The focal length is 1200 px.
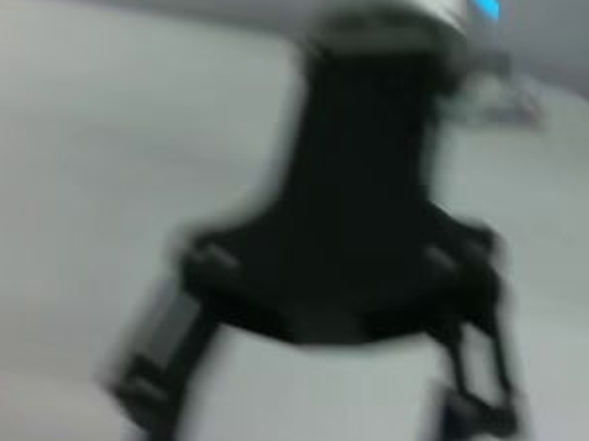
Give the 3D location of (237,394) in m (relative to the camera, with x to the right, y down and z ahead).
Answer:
(-0.025, 0.076, 0.522)

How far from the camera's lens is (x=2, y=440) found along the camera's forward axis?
47.6 cm

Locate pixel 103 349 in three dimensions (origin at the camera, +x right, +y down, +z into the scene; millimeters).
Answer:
(-85, 57, 531)

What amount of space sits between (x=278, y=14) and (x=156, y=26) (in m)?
0.09

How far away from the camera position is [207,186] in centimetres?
65.9

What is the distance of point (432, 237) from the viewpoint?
329 mm

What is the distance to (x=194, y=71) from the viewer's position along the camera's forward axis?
0.77m

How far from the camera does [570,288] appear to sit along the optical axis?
0.64m

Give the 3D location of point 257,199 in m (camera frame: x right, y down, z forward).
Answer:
(-0.021, -0.011, 0.656)

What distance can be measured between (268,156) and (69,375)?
22.6 centimetres

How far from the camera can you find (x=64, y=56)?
2.477 feet

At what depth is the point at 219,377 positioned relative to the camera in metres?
0.53

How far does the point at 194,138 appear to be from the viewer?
2.294 ft

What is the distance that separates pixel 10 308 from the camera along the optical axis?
54.4cm

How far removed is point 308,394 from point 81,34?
0.36 metres

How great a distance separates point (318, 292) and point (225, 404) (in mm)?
207
